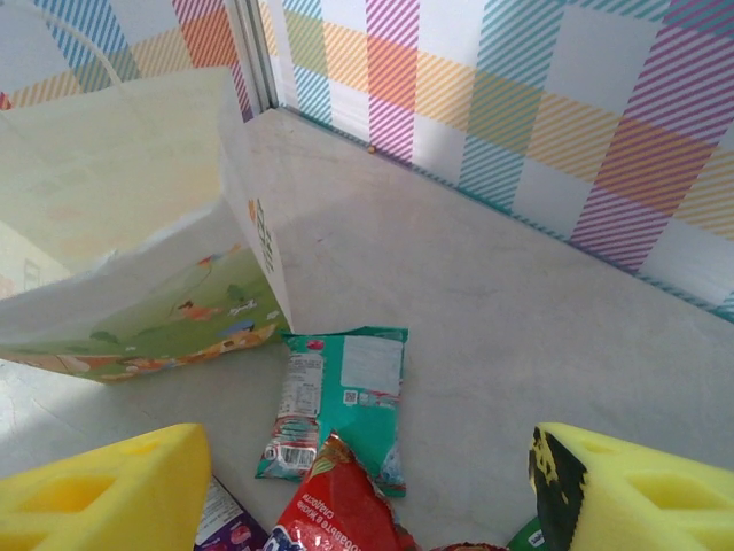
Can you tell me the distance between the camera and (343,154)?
72.2 cm

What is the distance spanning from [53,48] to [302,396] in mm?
563

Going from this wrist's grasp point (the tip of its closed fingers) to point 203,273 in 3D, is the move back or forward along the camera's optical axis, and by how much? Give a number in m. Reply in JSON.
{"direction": "forward", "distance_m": 0.223}

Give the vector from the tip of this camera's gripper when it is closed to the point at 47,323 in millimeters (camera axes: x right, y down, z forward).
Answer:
(-208, -5, 201)

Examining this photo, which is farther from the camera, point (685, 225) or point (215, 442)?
point (685, 225)

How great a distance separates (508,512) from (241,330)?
0.288 metres

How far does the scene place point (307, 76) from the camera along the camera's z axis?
75.8 centimetres

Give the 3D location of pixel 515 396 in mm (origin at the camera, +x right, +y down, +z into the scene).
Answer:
(152, 118, 444)

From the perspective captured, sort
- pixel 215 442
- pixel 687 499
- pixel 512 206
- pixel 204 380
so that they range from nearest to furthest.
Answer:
1. pixel 687 499
2. pixel 215 442
3. pixel 204 380
4. pixel 512 206

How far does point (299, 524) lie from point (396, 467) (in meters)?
0.106

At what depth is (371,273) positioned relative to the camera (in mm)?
557

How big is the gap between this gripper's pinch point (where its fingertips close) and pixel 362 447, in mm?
313

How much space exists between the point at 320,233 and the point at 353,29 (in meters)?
0.294

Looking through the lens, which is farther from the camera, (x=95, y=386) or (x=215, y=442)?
(x=95, y=386)

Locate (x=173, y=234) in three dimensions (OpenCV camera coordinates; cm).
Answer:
(-11.4, -2.6, 27.2)

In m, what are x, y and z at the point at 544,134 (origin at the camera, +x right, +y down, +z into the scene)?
(0.215, -0.168, 0.528)

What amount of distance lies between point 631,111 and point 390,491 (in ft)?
1.418

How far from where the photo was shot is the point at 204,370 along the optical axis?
1.582 ft

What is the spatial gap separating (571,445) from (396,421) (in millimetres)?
349

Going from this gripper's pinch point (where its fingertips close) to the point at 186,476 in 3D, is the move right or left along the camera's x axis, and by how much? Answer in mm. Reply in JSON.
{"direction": "left", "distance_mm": 34}

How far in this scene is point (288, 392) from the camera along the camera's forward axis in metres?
0.420

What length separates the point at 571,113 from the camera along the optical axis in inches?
19.31

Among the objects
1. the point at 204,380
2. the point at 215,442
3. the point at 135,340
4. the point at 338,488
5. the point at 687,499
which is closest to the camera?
the point at 687,499

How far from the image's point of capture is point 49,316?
0.289 metres

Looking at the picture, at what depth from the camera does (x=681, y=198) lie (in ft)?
1.519

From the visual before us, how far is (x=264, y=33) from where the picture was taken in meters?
0.768

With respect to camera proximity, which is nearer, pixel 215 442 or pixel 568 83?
pixel 215 442
